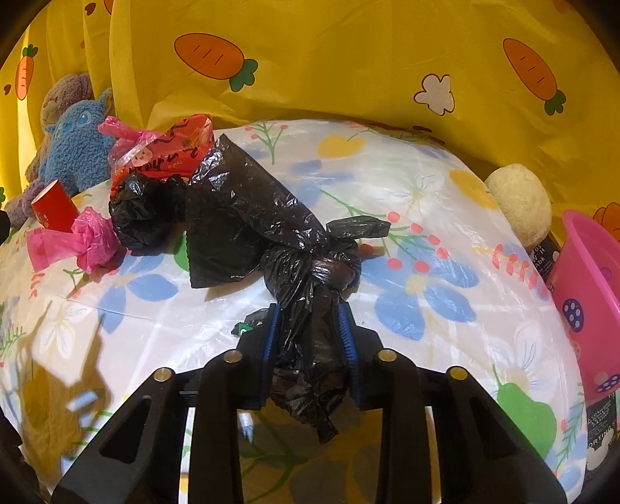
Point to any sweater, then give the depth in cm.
I can't find the sweater in this picture.

Locate the floral tablecloth with one point.
(446, 186)

Tell me the distance from the viewpoint to point (150, 411). Reply in plain English.
The depth of point (150, 411) is 4.6 cm.

Between point (498, 270) and point (373, 119), which is nearer the lens? Reply in plain English.
Of the two, point (373, 119) and point (498, 270), the one nearest the camera is point (498, 270).

depth of the knotted black plastic bag seen at (306, 271)
Reply in plain English.
The camera is separated from the knotted black plastic bag seen at (306, 271) by 12.8 cm.

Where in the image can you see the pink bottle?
I can't find the pink bottle in this picture.

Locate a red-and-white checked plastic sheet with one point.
I can't spot any red-and-white checked plastic sheet.

